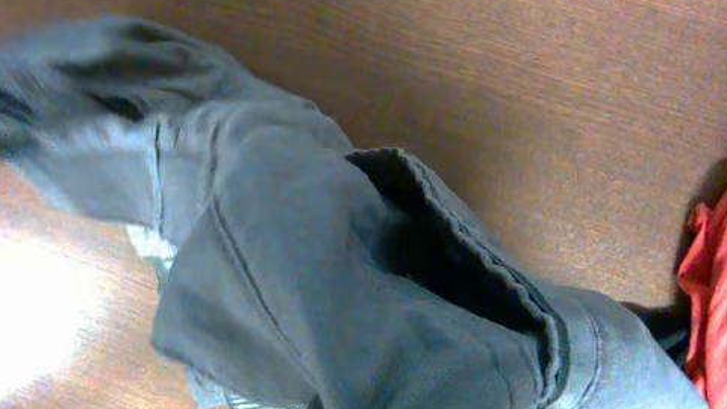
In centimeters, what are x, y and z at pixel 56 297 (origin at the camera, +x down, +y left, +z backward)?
(8.2, 27.2, -42.5)

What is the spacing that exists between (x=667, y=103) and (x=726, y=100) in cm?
4.3

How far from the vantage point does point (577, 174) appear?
0.387 metres

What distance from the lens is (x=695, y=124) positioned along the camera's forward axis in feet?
1.250

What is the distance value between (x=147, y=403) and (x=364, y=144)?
29.1 cm

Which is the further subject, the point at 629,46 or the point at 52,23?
the point at 52,23

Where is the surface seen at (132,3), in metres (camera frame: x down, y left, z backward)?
(-0.172, 0.199, -0.424)

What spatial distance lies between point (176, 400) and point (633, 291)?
0.386 meters

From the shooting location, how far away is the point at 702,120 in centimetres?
38.1

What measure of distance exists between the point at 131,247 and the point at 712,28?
49.9cm

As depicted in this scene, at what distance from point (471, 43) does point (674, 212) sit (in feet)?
0.673

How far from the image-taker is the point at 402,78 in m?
0.402

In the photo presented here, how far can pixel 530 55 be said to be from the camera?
394mm

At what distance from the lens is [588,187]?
38.6cm

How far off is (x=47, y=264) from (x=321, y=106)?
280mm

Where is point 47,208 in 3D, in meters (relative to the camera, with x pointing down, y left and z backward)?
(0.003, 0.279, -0.426)

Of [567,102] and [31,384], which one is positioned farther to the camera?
[31,384]

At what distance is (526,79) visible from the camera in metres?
0.393

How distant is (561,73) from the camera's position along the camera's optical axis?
391 millimetres

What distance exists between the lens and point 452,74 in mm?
398

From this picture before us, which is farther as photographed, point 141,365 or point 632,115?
point 141,365
